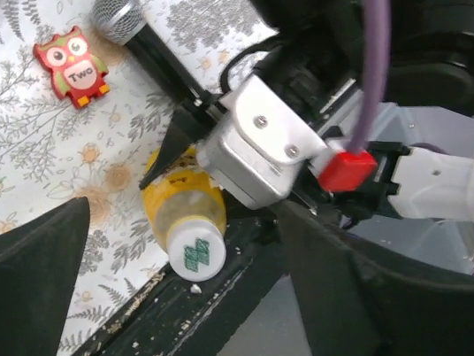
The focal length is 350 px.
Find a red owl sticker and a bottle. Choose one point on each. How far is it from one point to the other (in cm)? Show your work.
Red owl sticker: pixel (77, 72), depth: about 33.3 cm
Bottle: pixel (183, 202), depth: about 21.6 cm
Offset in the image plane: about 15.3 cm
Depth offset = 33.3 - 21.6 = 11.7 cm
Straight-line distance = sqrt(offset in the image plane^2 + depth offset^2) = sqrt(15.3^2 + 11.7^2) = 19.3 cm
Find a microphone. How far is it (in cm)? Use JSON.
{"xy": [118, 19], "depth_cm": 32.4}
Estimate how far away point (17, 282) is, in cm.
8.8
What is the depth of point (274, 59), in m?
0.228
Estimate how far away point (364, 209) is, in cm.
39.0
